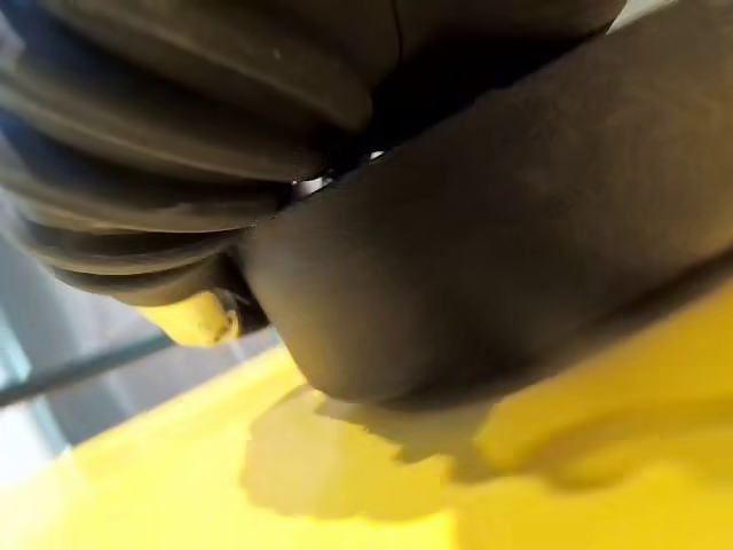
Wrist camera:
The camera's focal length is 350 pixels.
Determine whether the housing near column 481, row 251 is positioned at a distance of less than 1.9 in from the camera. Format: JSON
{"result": false}
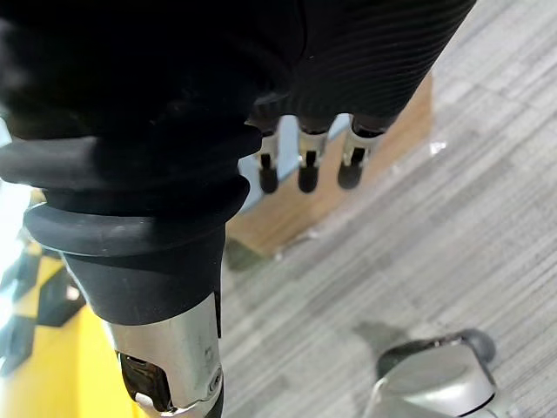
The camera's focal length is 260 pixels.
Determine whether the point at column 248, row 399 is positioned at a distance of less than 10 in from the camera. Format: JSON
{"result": false}
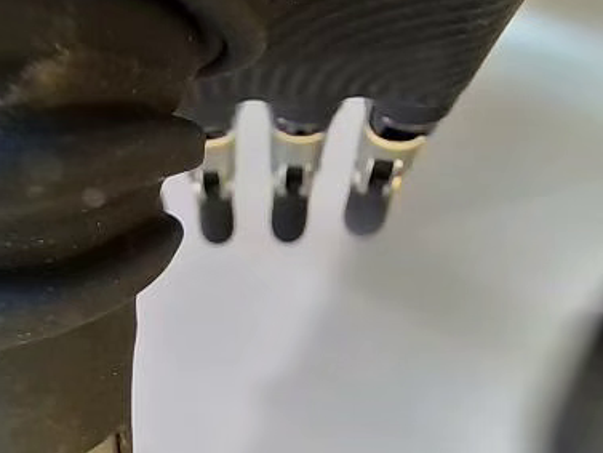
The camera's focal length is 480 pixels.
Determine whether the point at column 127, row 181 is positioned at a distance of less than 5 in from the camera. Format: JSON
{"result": true}
